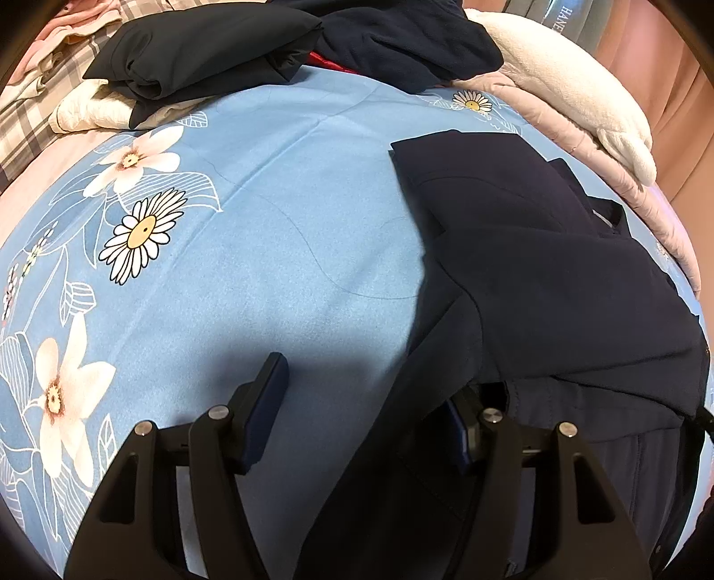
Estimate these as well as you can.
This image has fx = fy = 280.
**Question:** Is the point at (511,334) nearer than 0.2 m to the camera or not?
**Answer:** yes

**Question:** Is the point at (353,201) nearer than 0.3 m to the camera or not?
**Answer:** yes

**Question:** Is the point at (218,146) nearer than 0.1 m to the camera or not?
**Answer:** no

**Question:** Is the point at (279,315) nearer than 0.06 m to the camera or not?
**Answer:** no

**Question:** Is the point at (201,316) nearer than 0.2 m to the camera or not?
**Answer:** yes

